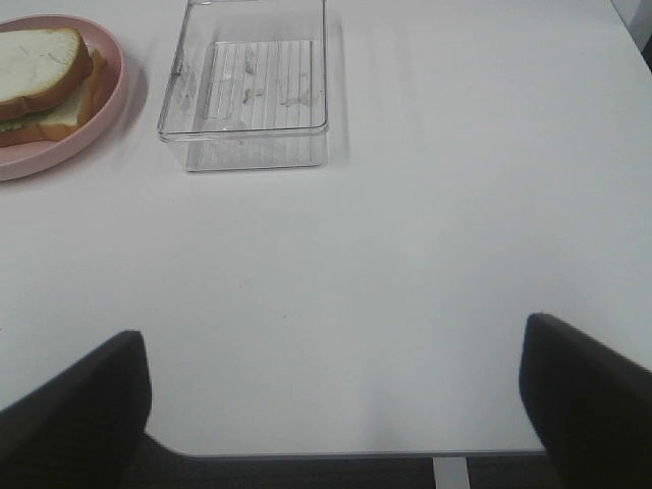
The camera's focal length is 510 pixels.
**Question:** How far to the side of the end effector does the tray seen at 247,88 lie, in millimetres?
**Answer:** left 66 millimetres

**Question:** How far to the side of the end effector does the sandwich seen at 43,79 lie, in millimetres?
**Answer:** left 227 millimetres

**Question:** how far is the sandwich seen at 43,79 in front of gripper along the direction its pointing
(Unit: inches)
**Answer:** 13.5 inches

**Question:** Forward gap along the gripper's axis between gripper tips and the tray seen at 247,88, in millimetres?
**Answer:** 399 millimetres

